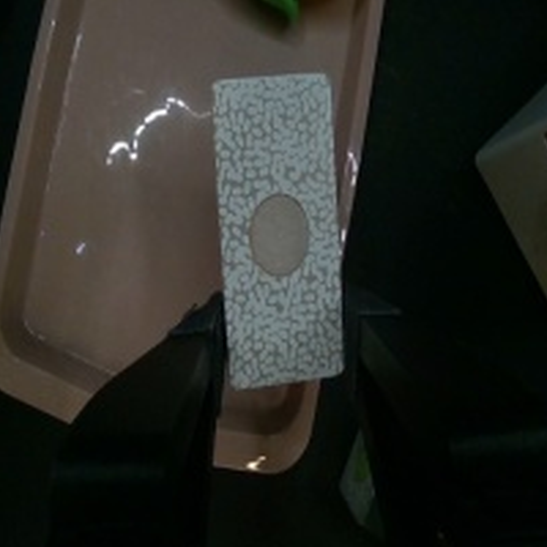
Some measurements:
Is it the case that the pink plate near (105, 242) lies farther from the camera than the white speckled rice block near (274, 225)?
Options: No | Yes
Yes
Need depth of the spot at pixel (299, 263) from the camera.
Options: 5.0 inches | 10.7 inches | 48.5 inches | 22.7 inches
5.0 inches
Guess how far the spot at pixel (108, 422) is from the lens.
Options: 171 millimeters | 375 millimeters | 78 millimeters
78 millimeters
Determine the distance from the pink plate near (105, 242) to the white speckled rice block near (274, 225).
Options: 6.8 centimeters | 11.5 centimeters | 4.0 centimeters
11.5 centimeters
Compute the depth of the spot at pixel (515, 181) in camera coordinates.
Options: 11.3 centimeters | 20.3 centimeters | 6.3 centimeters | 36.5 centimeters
20.3 centimeters
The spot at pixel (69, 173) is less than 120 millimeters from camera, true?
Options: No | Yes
No
